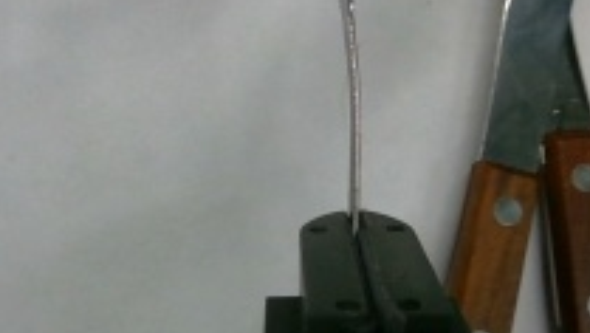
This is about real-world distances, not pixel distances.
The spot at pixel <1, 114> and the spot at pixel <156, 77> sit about 0.033 m from each other.
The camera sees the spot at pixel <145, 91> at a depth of 0.133 m.
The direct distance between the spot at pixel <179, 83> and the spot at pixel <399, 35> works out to 0.049 m.
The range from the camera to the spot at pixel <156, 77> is 0.134 m.
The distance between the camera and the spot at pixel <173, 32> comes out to 0.135 m.
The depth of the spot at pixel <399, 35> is 0.138 m.
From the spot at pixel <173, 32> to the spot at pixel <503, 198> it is 0.078 m.
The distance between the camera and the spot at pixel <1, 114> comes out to 0.131 m.
